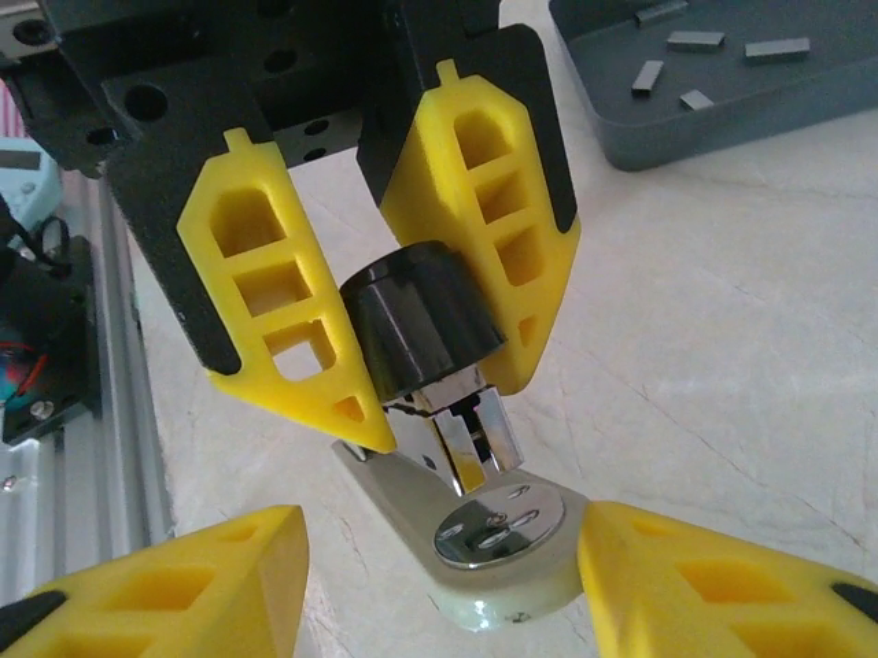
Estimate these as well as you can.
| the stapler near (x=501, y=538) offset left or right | 1.1 cm right |
